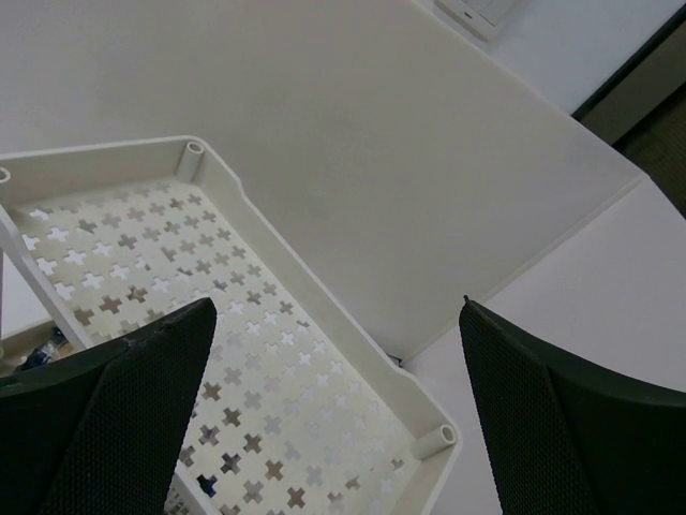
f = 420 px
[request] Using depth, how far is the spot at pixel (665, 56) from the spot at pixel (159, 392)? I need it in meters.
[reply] About 3.194 m.
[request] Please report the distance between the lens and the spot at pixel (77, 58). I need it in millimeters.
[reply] Roughly 511 mm.
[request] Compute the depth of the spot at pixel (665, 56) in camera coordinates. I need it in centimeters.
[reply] The depth is 241.5 cm.
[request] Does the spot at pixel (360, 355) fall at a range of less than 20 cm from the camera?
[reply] No
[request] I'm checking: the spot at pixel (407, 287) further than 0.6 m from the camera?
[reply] Yes
